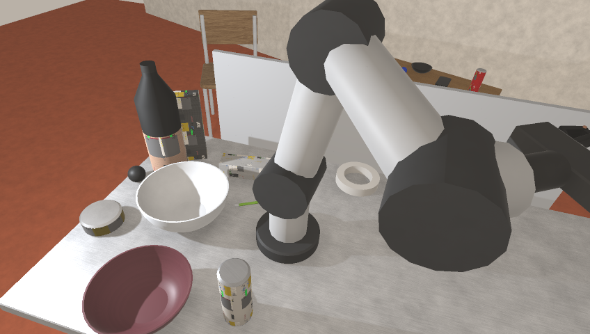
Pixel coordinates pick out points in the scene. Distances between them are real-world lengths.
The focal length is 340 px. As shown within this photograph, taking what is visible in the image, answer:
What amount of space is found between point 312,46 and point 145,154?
2.342 m

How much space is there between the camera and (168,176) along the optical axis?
816 mm

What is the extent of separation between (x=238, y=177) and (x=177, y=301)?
366 millimetres

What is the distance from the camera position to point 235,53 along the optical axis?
3.931 feet

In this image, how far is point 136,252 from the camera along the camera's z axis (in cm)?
64.8

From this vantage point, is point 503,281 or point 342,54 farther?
point 503,281

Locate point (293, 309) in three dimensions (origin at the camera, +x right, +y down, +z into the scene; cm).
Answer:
(-0.3, 26.6, 63.1)

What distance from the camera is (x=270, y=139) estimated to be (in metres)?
1.374

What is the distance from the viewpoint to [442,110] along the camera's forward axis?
110.6cm

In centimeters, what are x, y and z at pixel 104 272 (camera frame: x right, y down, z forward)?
(-34.5, 19.1, 61.4)

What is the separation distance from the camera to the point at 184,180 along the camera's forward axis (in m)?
0.835

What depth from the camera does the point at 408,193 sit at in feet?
0.934

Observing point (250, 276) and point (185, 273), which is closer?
point (250, 276)

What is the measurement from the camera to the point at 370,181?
888mm

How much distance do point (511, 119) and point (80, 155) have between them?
260.2cm

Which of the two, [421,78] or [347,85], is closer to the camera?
[347,85]

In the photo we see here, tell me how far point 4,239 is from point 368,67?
2.266 m
